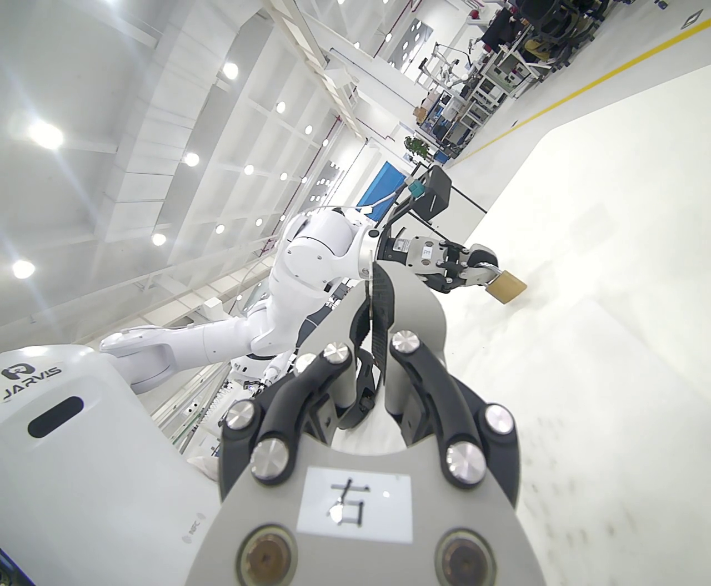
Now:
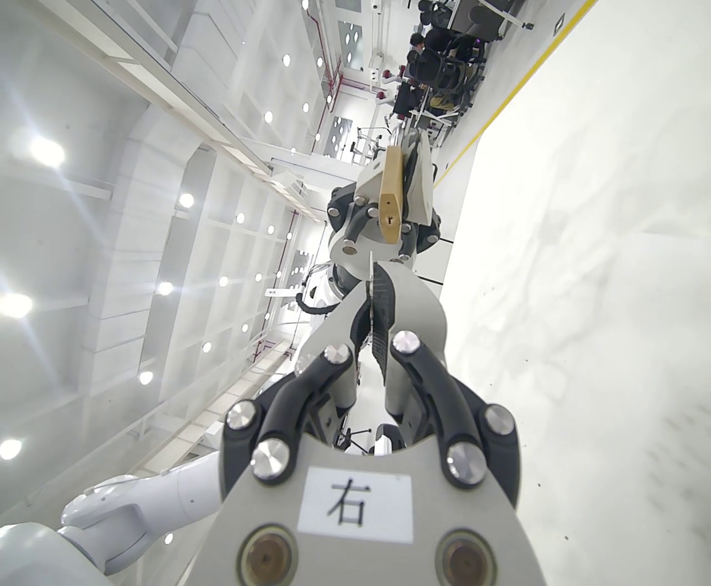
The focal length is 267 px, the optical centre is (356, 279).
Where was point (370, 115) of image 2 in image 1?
[454, 31]
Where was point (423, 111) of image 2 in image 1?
[514, 50]
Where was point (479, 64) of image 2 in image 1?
[595, 20]
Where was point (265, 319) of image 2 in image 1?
[279, 220]
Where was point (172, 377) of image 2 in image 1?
[181, 247]
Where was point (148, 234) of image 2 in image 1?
[185, 97]
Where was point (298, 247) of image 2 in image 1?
[331, 157]
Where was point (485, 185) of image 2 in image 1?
[523, 183]
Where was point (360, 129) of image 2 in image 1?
[438, 44]
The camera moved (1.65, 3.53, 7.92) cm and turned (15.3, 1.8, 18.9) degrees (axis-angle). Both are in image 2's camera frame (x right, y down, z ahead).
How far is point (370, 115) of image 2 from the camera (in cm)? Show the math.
In image 1: (454, 31)
Lens distortion: too large to triangulate
Estimated depth: about 572.5 cm
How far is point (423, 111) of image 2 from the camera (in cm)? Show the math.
In image 1: (514, 50)
Lens distortion: too large to triangulate
Estimated depth: about 437.1 cm
